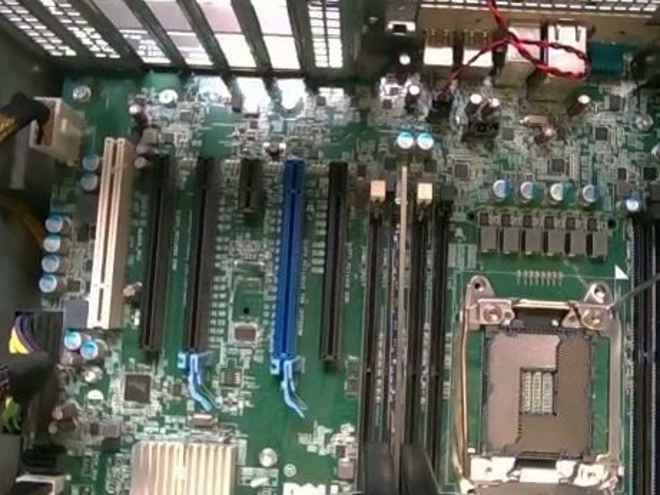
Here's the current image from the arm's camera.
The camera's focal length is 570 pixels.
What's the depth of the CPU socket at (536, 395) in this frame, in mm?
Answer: 253 mm
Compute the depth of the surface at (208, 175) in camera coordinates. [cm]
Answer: 26.2 cm
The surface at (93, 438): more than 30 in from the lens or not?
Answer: No
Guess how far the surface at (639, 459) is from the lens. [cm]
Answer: 24.4 cm
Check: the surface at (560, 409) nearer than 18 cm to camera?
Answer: No
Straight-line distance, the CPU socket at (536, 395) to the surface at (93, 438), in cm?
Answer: 20.3 cm
